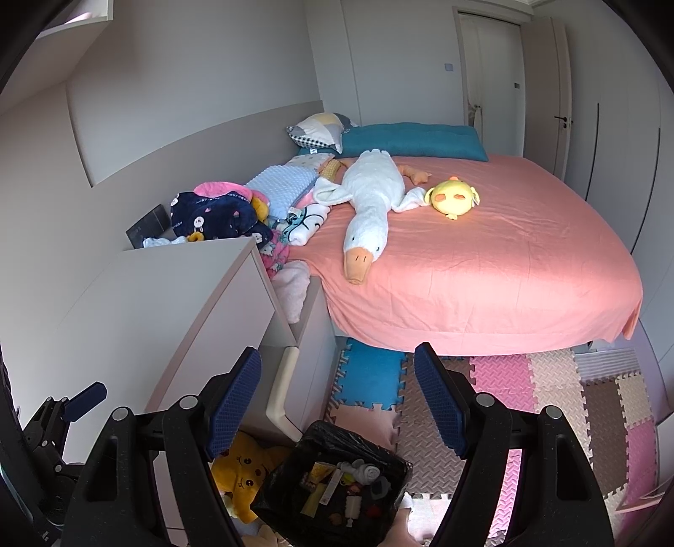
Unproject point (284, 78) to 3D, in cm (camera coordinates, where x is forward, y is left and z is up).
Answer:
(145.9, 39.1, 154.2)

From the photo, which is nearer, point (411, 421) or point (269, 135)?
point (411, 421)

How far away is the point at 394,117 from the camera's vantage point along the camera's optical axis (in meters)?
2.285

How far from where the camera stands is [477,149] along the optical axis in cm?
146.0

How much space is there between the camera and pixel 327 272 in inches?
32.34

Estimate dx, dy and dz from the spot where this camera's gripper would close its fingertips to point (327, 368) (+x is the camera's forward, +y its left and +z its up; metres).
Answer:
(0.789, 0.036, -0.276)

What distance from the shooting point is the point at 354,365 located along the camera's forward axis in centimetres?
104.1

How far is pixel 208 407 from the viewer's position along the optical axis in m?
0.081

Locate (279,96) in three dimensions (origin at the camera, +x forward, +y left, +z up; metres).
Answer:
(1.415, 0.402, 1.298)

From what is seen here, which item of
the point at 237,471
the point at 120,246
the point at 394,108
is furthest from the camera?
the point at 394,108

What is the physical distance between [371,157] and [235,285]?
3.230ft

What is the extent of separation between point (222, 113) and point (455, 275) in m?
1.185

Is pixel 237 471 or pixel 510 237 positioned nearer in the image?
pixel 237 471

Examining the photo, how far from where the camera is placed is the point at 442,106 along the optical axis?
2.093 metres

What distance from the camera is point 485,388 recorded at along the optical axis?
2.733ft

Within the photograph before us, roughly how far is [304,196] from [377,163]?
1.181 feet

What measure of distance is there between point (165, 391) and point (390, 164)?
3.806 ft

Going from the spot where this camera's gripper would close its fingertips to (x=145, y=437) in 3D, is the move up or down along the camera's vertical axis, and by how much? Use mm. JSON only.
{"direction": "down", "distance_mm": 26}

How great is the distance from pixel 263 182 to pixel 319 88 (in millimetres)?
2019

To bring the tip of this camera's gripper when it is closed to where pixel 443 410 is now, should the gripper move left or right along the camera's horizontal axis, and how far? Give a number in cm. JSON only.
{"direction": "right", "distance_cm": 4.1}

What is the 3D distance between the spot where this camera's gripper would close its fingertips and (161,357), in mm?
259

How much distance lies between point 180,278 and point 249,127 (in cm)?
114.2

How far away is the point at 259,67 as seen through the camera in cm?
112.0

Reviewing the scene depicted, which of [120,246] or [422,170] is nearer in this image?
[120,246]

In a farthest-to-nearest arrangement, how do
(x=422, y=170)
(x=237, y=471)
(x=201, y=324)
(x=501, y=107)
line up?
(x=501, y=107)
(x=422, y=170)
(x=237, y=471)
(x=201, y=324)

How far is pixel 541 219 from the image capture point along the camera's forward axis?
2.780 ft

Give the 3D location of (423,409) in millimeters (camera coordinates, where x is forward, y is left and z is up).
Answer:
(834, -315, -461)
